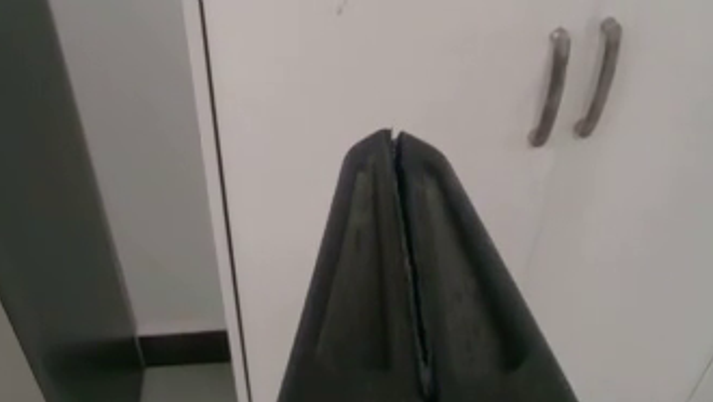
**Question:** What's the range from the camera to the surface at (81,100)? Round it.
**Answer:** 79cm.

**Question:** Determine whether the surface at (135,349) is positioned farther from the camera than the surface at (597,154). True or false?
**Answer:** True.

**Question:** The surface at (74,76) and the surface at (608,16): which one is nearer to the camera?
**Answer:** The surface at (608,16).

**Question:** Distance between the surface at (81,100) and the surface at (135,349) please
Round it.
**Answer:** 41cm.

